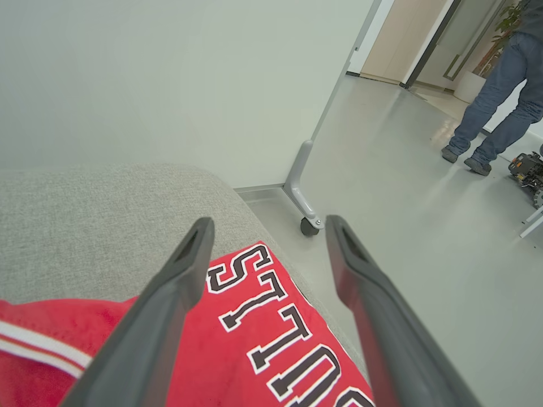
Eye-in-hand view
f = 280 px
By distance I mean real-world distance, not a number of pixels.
The straight-line distance between the point at [291, 308] and the point at [55, 254] is 18cm.
Of the point at [163, 39] and the point at [55, 254], the shallower in depth is the point at [55, 254].
The z-distance from the camera to the point at [108, 217] is 25cm.
The straight-line distance between the point at [18, 15] and the point at [92, 273] is 42cm.
The depth at the point at [92, 273] is 20cm.
